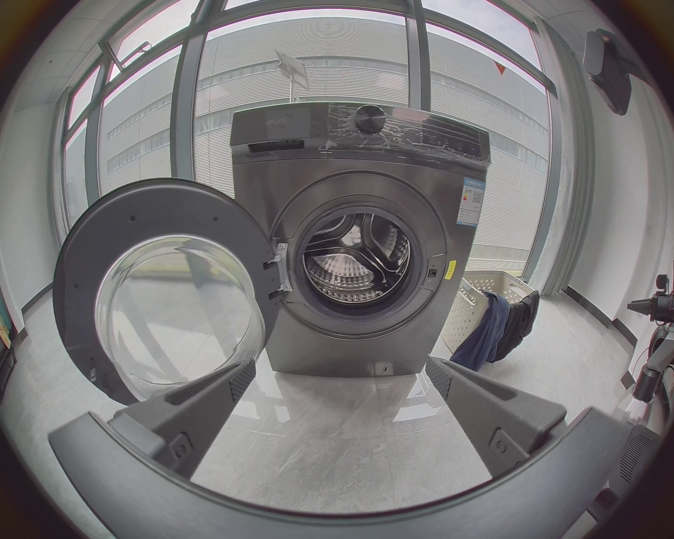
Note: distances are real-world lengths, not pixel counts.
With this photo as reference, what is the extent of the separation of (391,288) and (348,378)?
39.4cm

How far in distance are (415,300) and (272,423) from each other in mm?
600

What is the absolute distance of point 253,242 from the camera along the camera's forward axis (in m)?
0.333

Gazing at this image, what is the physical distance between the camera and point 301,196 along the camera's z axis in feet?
1.214

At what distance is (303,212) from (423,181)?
267mm

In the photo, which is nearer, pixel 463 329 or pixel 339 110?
pixel 339 110

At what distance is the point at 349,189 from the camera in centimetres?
36.3

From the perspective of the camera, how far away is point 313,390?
59.5cm

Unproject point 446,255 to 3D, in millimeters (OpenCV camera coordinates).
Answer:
(277, -33, 417)

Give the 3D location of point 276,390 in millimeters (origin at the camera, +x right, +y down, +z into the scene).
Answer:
(-224, 453, 581)

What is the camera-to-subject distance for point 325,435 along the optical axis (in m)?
0.445

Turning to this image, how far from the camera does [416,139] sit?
29.7 centimetres

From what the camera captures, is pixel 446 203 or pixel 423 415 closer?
pixel 446 203

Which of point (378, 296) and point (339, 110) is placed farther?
point (378, 296)

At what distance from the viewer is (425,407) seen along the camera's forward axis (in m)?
0.517

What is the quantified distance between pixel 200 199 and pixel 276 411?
65.6cm

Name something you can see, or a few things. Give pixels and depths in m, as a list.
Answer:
- machine (358, 246): 0.686 m

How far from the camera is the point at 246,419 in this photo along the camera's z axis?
465 millimetres
